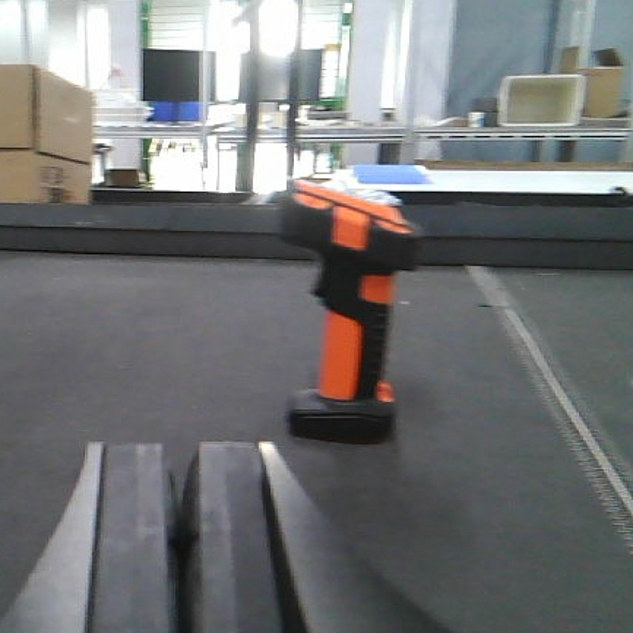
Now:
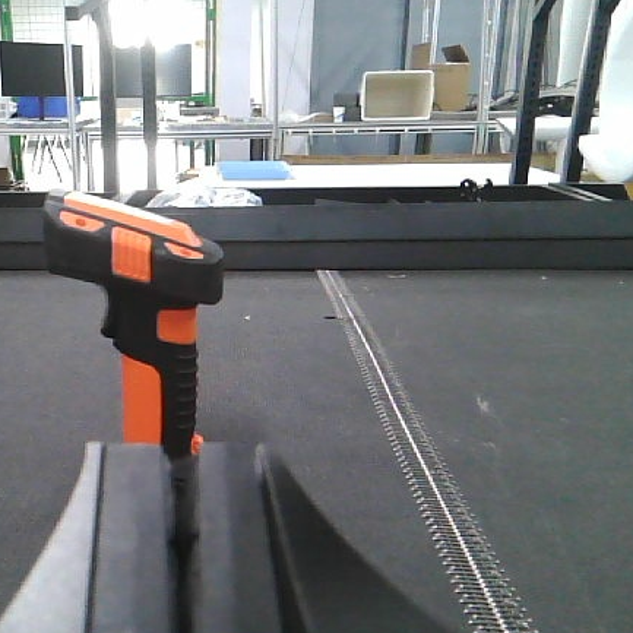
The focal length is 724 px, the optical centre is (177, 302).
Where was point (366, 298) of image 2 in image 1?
[518, 291]
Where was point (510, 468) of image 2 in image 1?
out of view
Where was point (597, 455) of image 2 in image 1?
out of view
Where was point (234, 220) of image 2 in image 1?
hidden
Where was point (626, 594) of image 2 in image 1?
out of view
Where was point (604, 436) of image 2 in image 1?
out of view
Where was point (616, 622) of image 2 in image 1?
out of view
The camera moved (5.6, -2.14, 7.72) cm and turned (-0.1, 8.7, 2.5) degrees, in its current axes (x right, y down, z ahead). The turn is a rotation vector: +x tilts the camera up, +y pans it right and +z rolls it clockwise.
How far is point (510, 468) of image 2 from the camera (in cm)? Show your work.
In image 1: out of view, so can't triangulate
Depth ≈ 46.5 cm
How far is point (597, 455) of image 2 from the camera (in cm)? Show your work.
In image 1: out of view, so can't triangulate
Depth ≈ 47.8 cm
